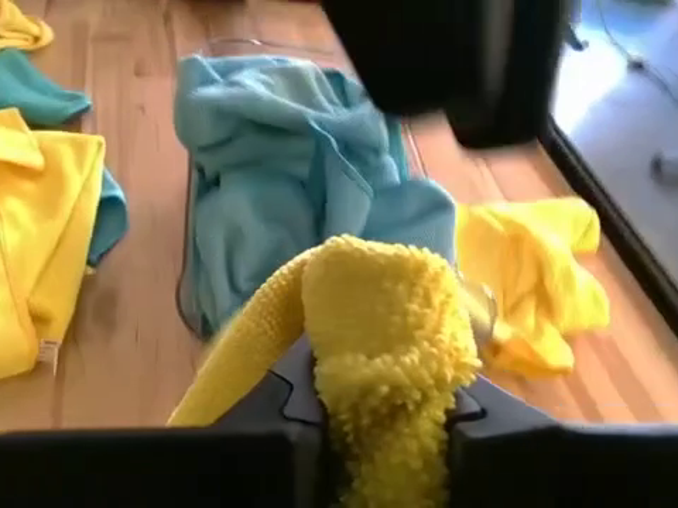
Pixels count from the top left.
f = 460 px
Does the camera see the yellow towel near (389, 318) at a greater distance than the spot at pixel (188, 326)? nope
What distance separates the spot at pixel (253, 168) from the camera? In mm, please. Number only. 279
Under 1400 millimetres from the camera, the spot at pixel (643, 202)? nope
Which of the spot at pixel (273, 336) or the spot at pixel (93, 345) is the shorter distance from the camera? spot at pixel (273, 336)
Tell me how far into the scene the spot at pixel (38, 325) sits, measured from the camera. In mm, please. Number only. 265
What's the depth to the spot at pixel (506, 387)? In mm, please. Number only. 351
